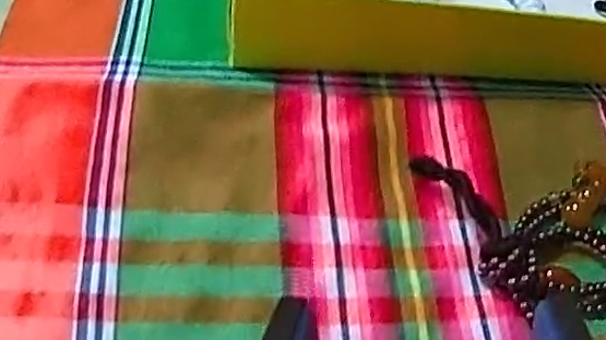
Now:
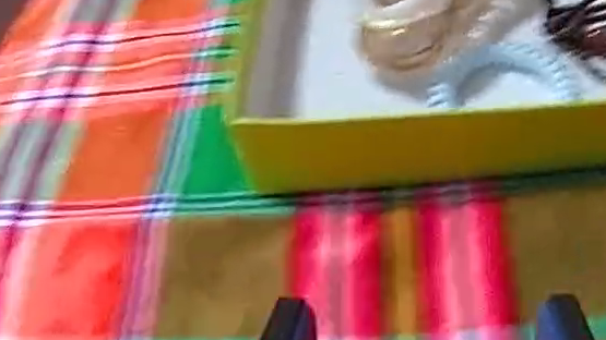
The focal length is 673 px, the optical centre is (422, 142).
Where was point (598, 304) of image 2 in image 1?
[573, 203]
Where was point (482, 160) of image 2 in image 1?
[466, 58]
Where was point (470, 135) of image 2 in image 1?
[460, 32]
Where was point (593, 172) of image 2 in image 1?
[558, 87]
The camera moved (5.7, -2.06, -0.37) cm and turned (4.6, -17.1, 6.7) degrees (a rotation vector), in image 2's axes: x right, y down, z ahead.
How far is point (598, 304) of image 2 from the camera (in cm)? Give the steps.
Same point in image 1: (573, 203)
Lens distortion: too large to triangulate
Depth ~ 18.3 cm
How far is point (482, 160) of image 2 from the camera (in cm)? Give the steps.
Same point in image 1: (466, 58)
Lens distortion: small
With the camera's turn undone = (466, 58) rotated by (-4.6, 17.1, -6.7) degrees = (669, 92)
Shift in x = 669 - 482 = 187 px
Pixels from centre = 669 - 422 = 247 px
Depth = (focal length * move right - pixels from centre * move ahead) / shift = (673 * 5.7 - 247 * (-0.37)) / 187 = (3836.1 - (-91.39)) / 187 = 3927.49 / 187 = 21.0 cm
